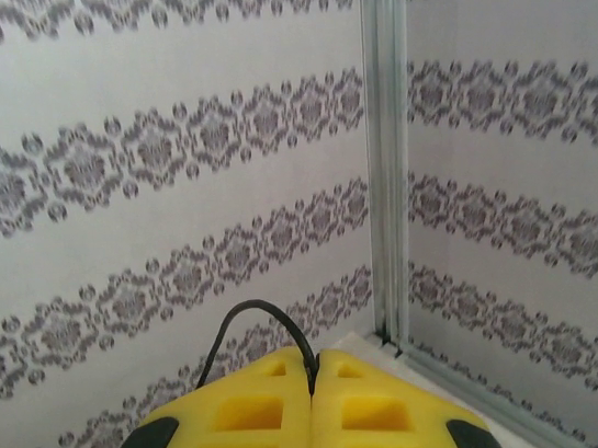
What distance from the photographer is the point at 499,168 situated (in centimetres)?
44.8

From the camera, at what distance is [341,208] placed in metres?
0.549

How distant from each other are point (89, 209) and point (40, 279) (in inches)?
2.68

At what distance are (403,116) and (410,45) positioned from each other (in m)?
0.081

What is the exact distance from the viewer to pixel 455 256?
21.10 inches

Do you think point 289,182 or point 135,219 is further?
point 289,182

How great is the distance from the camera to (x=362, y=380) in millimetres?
77

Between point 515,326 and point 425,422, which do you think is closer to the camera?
point 425,422

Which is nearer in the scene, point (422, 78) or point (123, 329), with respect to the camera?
point (123, 329)

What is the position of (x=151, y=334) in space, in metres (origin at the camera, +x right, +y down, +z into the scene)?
(-0.145, 0.110, 0.432)

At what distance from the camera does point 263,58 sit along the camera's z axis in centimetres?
42.2

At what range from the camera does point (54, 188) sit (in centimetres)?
34.1

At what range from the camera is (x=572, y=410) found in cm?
48.2

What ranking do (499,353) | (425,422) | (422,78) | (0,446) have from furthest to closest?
(499,353), (422,78), (0,446), (425,422)

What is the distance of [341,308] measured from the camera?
60.6 centimetres

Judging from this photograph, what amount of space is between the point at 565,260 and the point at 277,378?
443 mm

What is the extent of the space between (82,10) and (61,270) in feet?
0.674

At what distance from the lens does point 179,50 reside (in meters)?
0.370

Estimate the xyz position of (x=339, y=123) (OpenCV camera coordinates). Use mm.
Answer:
(48, -119, 504)

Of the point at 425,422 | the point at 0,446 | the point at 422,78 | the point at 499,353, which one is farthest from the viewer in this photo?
the point at 499,353

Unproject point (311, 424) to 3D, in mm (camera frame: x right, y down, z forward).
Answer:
(2, 31, 67)

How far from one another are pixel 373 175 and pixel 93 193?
0.335 meters

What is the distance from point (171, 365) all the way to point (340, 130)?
1.053 ft
